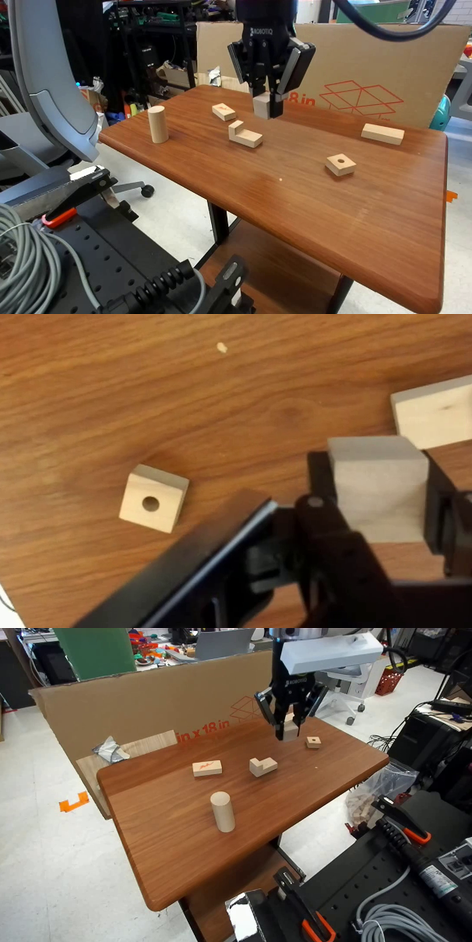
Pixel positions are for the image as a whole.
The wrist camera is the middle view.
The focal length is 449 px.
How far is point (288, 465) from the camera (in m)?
0.249
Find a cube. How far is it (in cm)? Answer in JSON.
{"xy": [381, 499], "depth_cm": 14.9}
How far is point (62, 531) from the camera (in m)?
0.270
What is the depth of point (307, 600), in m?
0.115
